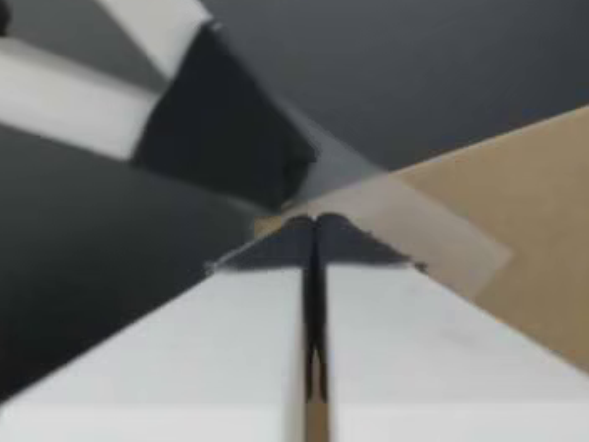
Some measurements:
Give me the range from the camera to pixel (x=512, y=124). Tell me briefly.
Answer:
I'd estimate 338mm.
Which of pixel (x=529, y=421) and pixel (x=153, y=267) is at the front, depth-wise? Tell me briefly.
Answer:
That would be pixel (x=529, y=421).
Guess how far pixel (x=136, y=265) is from the lens. Tell me briefly.
Answer:
Somewhere near 307mm.
